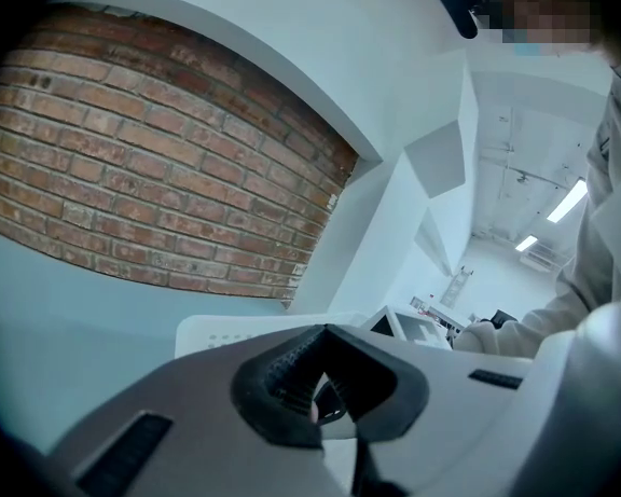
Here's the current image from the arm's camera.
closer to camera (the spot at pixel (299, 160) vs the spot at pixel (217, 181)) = the spot at pixel (217, 181)
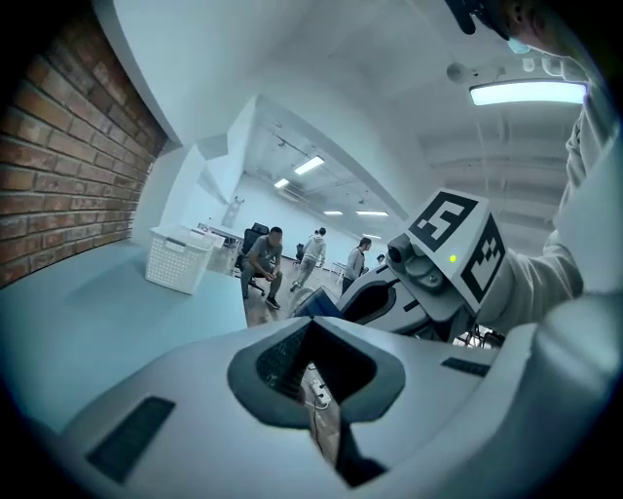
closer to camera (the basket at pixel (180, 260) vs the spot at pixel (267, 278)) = the basket at pixel (180, 260)
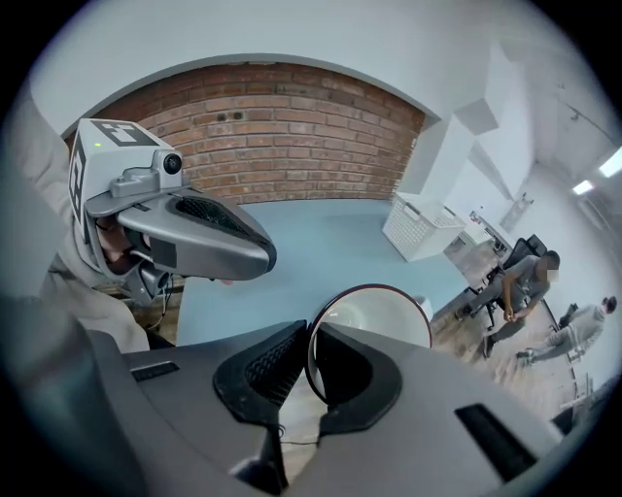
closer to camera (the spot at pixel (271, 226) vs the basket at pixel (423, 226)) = the basket at pixel (423, 226)
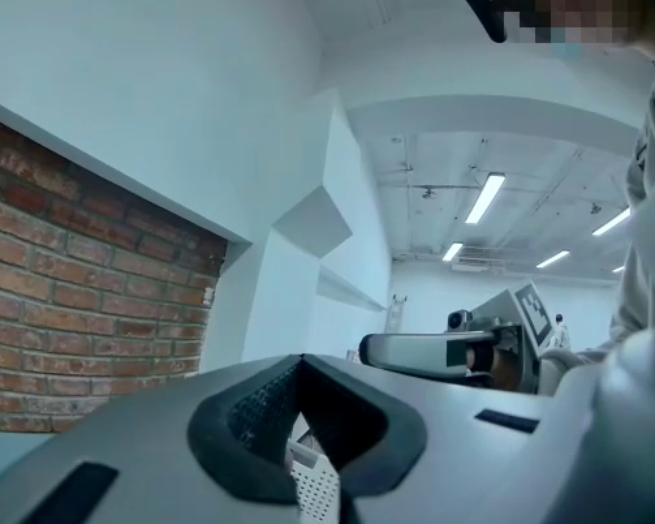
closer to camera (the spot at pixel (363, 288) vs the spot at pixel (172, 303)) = the spot at pixel (172, 303)
